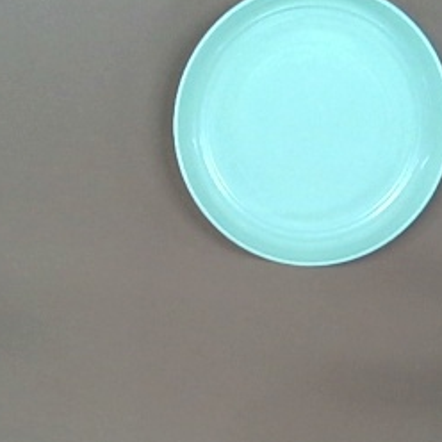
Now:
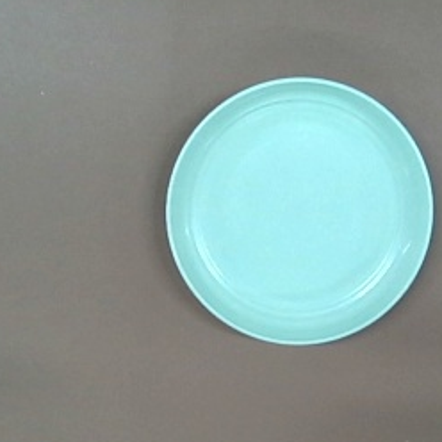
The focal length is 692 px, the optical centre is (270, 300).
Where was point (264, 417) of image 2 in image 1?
[274, 340]
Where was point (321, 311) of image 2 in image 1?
[334, 231]
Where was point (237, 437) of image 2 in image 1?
[246, 360]
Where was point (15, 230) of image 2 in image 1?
[16, 145]
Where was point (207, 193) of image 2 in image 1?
[216, 106]
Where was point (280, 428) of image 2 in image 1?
[290, 351]
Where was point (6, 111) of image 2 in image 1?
[4, 17]
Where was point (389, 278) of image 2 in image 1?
[404, 197]
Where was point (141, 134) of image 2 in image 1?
[147, 42]
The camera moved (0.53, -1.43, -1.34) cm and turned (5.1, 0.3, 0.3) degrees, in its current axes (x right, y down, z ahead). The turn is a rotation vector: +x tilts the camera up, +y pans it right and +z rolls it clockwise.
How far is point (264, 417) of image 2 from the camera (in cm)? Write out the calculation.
Same point in image 1: (274, 340)
Lens distortion: small
Corrected for the turn = (274, 340) rotated by (-5.1, -0.3, -0.3) degrees = (271, 402)
Parallax in y = 402 - 417 = -15 px
Pixels from centre = 402 - 300 = 102 px
Depth = (focal length · move down - pixels from centre · move ahead) / parallax = (692 · (-1.43) - 102 · (-1.34)) / (-15) = (-989.56 - (-136.68)) / (-15) = -852.88 / (-15) = 56.9 cm
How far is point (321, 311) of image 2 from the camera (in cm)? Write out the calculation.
Same point in image 1: (334, 231)
Lens distortion: small
Corrected for the turn = (334, 231) rotated by (-5.1, -0.3, -0.3) degrees = (330, 293)
Parallax in y = 293 - 311 = -18 px
Pixels from centre = 293 - 300 = -7 px
Depth = (focal length · move down - pixels from centre · move ahead) / parallax = (692 · (-1.43) - (-7) · (-1.34)) / (-18) = (-989.56 - 9.38) / (-18) = -998.94 / (-18) = 55.5 cm
